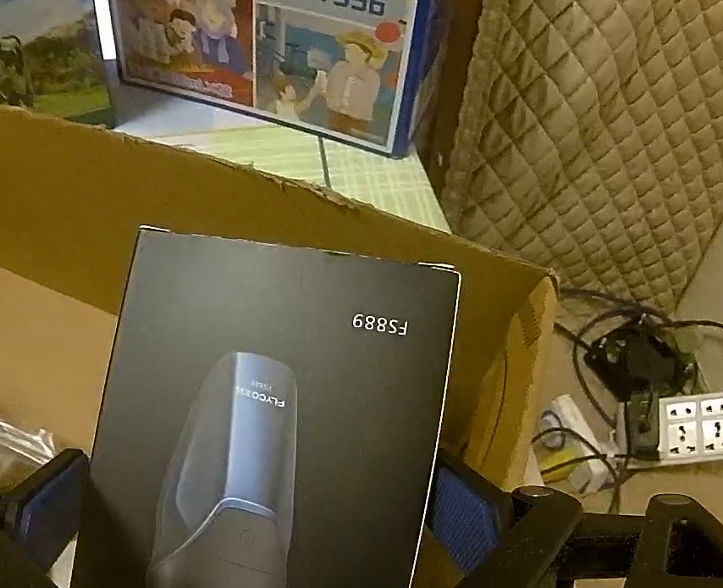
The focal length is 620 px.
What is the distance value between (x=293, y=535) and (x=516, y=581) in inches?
1.83

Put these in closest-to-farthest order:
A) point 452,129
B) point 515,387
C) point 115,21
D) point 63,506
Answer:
1. point 63,506
2. point 515,387
3. point 115,21
4. point 452,129

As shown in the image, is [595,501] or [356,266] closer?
[356,266]

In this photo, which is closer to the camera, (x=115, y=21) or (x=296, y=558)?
(x=296, y=558)

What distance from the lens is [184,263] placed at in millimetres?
117

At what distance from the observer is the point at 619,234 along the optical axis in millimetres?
678

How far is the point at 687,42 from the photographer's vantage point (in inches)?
20.40

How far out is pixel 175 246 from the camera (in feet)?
0.39

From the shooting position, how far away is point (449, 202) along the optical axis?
568 mm

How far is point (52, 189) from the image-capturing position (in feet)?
0.82

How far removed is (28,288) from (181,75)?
0.648 ft

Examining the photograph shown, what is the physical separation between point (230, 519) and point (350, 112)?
343mm

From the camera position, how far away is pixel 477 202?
0.57 meters

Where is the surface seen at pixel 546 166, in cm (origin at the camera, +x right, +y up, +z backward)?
(17.1, 11.5, -55.6)

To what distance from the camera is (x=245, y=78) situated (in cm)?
41.0

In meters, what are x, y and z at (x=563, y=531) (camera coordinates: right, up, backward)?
(0.030, -0.033, -0.084)

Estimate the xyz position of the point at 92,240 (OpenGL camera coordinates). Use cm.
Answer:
(-12.1, 2.5, -27.0)

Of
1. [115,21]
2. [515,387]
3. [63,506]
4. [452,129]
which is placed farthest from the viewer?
[452,129]

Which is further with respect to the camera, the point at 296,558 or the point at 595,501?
the point at 595,501

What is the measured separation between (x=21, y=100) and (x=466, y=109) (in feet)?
1.12

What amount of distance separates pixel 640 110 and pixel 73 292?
20.74 inches

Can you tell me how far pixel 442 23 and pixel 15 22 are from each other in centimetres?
27.5

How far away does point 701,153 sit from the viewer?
61.6 centimetres
